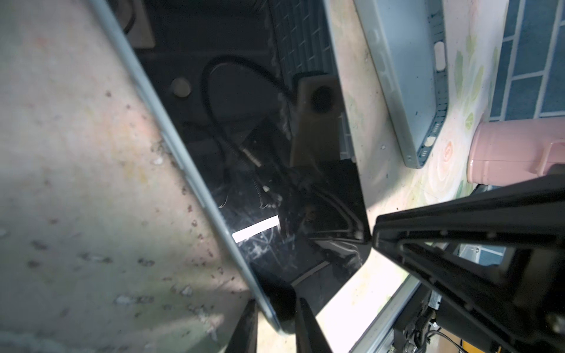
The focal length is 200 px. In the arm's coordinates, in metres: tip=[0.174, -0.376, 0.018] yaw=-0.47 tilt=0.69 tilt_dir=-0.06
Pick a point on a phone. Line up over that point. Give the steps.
Phone: pixel (232, 69)
Where the gripper would land: (273, 308)
Offset right in the picture: about -0.013 m
Offset up in the picture: about 0.094 m
Picture right, in the arm's axes = (cos(yaw), sin(yaw)) = (cos(-0.47), sin(-0.47)) = (0.892, -0.453)
Picture up, in the arm's axes = (-sin(yaw), cos(yaw)) = (0.453, 0.892)
Move = offset right * picture right + offset up * picture up = -0.013 * (0.892, -0.453) + 0.094 * (0.453, 0.892) = (0.031, 0.090) m
Goal = tip + move = (0.174, -0.376) + (0.031, 0.090) = (0.205, -0.286) m
Distance to move = sqrt(0.031^2 + 0.090^2) = 0.095 m
Lined up to begin with (within 0.02 m)? 0.095 >= 0.02, so no
